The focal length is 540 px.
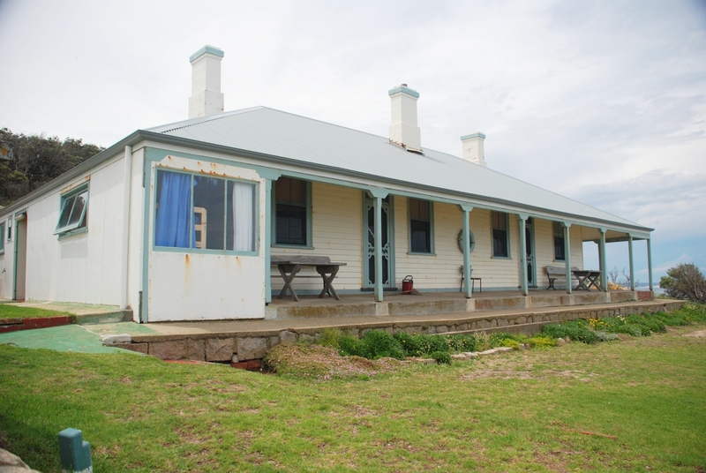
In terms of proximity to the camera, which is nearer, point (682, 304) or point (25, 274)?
point (25, 274)

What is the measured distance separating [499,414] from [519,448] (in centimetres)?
93

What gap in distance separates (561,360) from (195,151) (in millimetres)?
6879

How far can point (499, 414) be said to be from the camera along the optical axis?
5.27 meters

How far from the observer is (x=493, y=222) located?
16.7 m

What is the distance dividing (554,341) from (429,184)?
13.9 ft

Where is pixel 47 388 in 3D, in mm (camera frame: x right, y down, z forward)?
(-2610, 1299, 4590)

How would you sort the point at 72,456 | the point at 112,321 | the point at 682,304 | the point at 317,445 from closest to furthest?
the point at 72,456, the point at 317,445, the point at 112,321, the point at 682,304

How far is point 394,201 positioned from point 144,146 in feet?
23.2

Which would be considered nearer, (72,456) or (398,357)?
(72,456)

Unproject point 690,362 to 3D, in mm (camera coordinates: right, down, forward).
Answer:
(5822, 2169, 9273)

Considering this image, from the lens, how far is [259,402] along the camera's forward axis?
496 cm

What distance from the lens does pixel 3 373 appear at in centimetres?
482

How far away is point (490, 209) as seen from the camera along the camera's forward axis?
543 inches

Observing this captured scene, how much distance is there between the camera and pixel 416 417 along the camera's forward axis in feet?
16.2

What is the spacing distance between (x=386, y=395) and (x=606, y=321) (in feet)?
35.3

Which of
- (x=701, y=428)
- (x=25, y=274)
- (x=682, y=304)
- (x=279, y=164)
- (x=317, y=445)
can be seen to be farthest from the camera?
(x=682, y=304)

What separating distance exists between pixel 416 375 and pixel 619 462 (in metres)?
3.21

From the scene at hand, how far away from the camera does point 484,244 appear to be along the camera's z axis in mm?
16250

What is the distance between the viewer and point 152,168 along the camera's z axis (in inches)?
308

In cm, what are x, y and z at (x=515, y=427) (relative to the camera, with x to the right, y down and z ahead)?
(147, 173, 486)

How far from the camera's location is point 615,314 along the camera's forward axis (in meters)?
16.2

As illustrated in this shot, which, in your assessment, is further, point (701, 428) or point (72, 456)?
point (701, 428)
